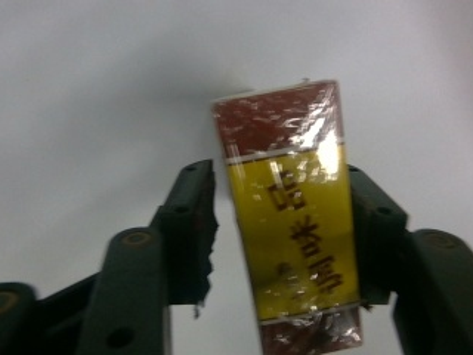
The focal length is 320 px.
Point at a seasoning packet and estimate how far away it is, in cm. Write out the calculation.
Pixel: (280, 124)
Edge pixels: (241, 231), (350, 211)
Span in pixels = sqrt((350 - 241)^2 + (231 - 211)^2) = 111 px
True span ≈ 2.8 cm
Depth = focal length * true span / span in pixels = 320 * 2.8 / 111 = 8.1 cm
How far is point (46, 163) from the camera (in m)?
0.176
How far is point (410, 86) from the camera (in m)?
0.179
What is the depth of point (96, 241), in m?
0.189
